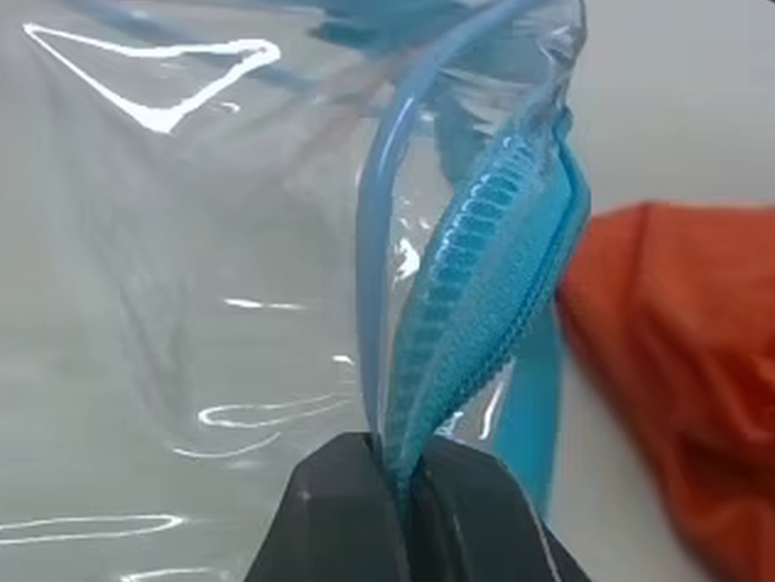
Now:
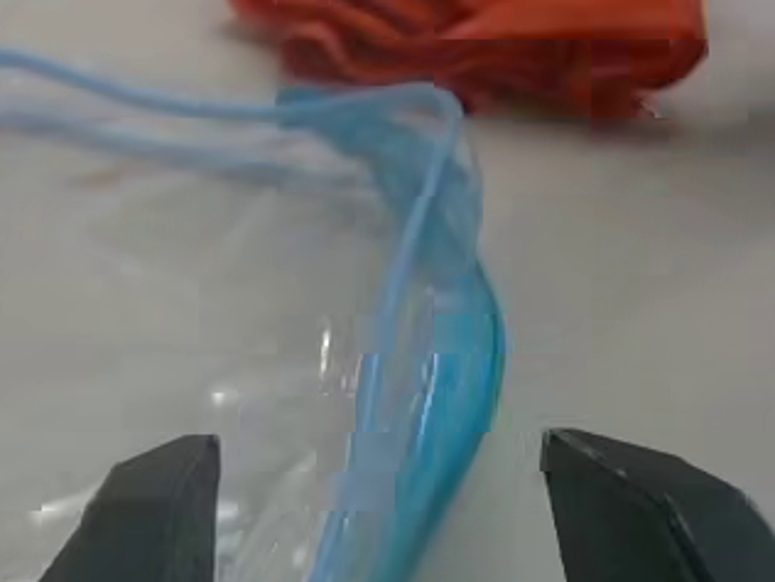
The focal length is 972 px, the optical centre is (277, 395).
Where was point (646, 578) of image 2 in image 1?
on the gripper
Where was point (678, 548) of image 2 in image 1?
on the gripper
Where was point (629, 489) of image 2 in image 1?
on the gripper
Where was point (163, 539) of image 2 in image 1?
on the gripper
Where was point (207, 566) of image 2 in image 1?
on the gripper
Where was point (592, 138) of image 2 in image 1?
out of view
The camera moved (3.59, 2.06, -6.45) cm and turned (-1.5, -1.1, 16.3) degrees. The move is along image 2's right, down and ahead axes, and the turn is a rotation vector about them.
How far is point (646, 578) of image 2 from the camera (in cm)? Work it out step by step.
Same point in image 1: it moves with the camera, so can't triangulate
Depth by eye ≈ 7.4 cm
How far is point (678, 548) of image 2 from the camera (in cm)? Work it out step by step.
Same point in image 1: it moves with the camera, so can't triangulate
Depth by eye ≈ 7.0 cm
